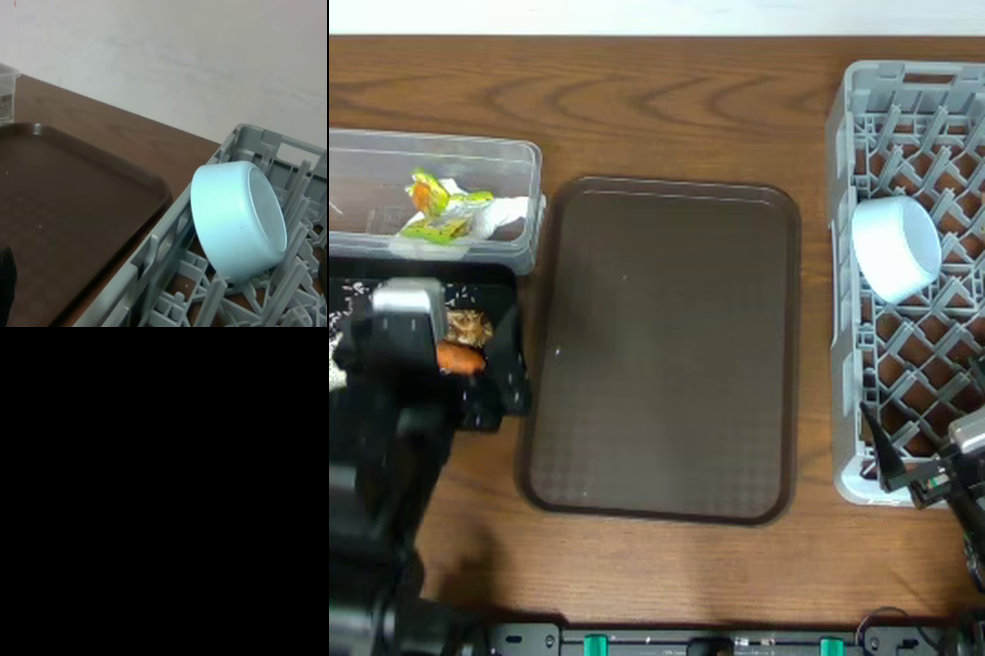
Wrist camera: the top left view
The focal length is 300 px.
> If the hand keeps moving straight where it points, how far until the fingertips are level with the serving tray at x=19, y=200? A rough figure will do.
9 inches
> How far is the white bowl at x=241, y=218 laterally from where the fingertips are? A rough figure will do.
right by 2 inches
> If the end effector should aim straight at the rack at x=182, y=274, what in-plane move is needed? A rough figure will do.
right by 0 inches; down by 6 inches
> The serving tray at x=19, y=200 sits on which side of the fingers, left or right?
left
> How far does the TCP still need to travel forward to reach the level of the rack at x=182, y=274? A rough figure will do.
6 inches
